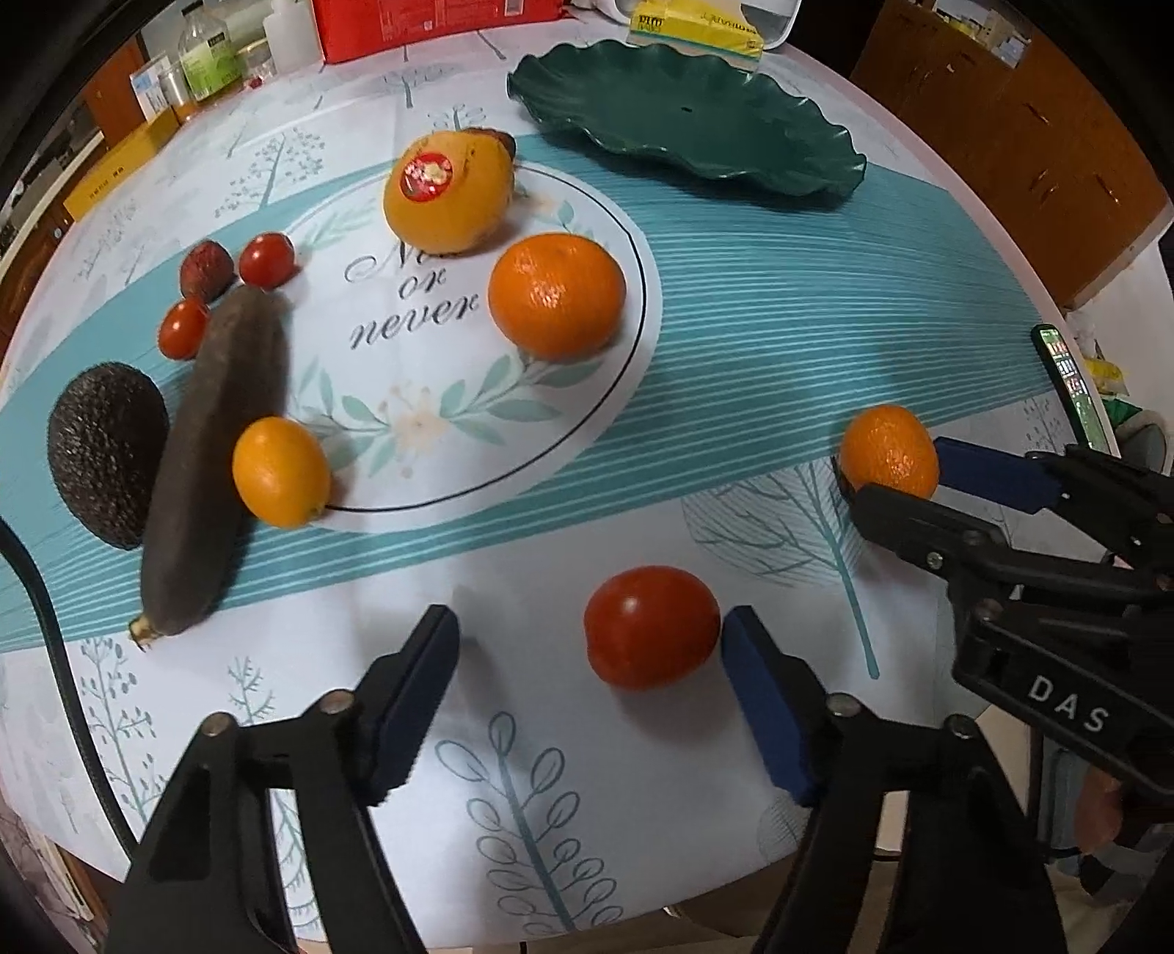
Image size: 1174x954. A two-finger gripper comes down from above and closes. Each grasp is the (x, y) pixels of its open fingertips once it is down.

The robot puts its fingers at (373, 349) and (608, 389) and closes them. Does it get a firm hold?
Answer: No

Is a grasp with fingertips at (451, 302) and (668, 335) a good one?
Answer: Yes

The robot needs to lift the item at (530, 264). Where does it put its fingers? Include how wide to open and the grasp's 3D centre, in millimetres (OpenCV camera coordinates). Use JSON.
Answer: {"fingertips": [[461, 318], [652, 325]], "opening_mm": 67, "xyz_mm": [-9, -61, 146]}

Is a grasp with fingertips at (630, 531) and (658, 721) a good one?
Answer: Yes

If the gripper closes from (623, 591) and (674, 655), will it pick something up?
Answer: No

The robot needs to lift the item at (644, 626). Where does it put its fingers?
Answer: [[643, 532], [645, 723]]

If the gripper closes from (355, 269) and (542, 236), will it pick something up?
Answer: No

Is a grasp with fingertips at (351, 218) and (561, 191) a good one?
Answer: Yes

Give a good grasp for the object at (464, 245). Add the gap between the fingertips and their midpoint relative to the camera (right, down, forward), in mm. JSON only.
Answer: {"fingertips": [[358, 229], [548, 196]], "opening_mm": 77, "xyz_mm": [-52, -113, 144]}

